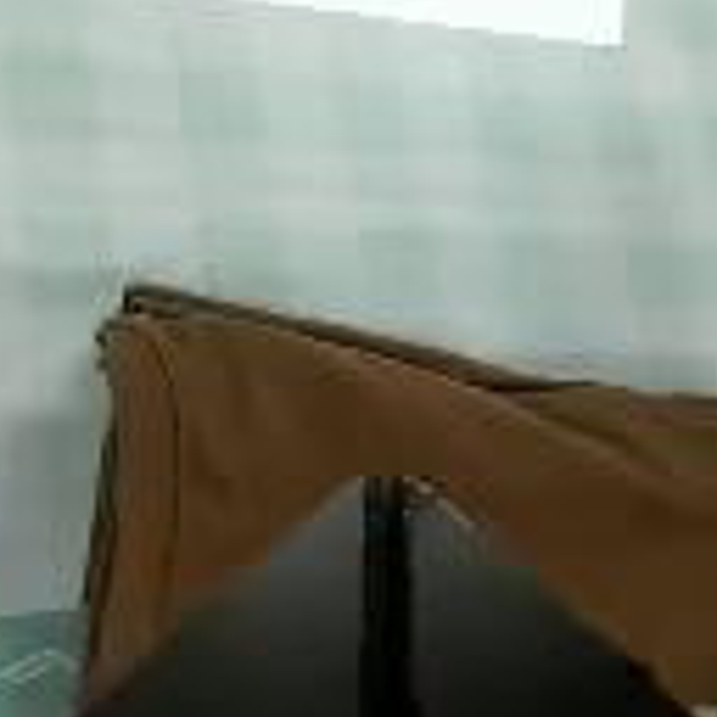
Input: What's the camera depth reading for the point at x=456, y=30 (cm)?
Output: approximately 68.7 cm
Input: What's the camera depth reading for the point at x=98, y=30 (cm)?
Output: approximately 59.0 cm
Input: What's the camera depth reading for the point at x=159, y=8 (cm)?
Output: approximately 60.8 cm
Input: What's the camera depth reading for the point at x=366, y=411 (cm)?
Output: approximately 56.4 cm
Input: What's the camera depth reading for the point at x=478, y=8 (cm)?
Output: approximately 69.9 cm
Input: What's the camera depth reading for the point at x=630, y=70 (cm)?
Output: approximately 73.8 cm
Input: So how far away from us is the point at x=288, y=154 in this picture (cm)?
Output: approximately 61.5 cm
